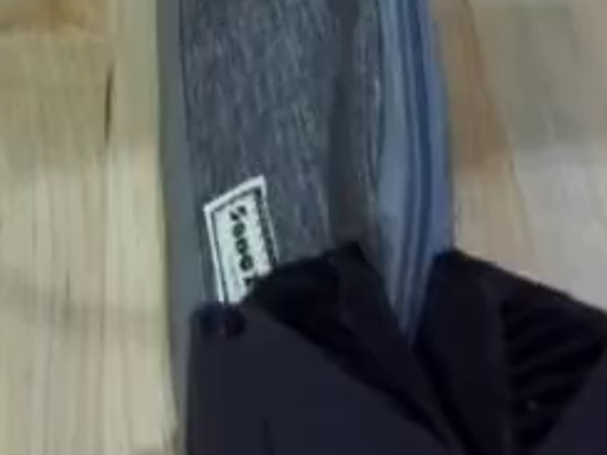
the surface at <103, 349> to the surface at <90, 135> straight line = 3.0 inches.
estimated depth of the surface at <90, 210> = 11.1 inches.
foreground pick, the surface at <16, 379> vs the surface at <478, 68> = The surface at <16, 379>.
lens-to-surface at <486, 257> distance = 11.7 inches.
the surface at <103, 349> z-depth = 10.3 inches.
